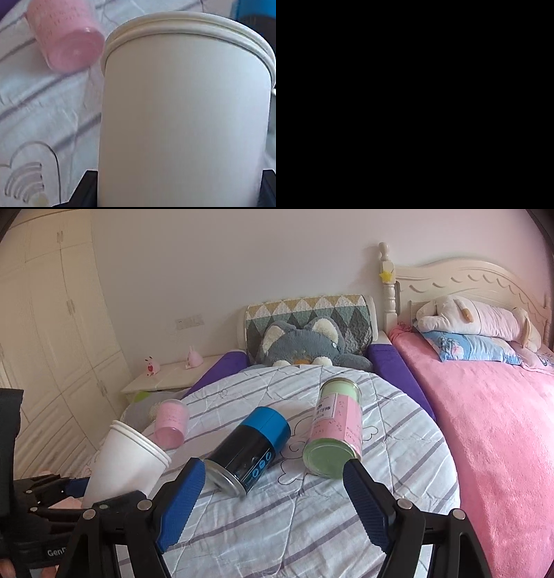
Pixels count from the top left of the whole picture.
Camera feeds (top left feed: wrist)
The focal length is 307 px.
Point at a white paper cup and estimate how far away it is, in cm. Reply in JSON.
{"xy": [179, 158], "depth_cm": 9.2}
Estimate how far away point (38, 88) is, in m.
0.253
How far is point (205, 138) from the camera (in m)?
0.094
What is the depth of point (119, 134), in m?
0.099
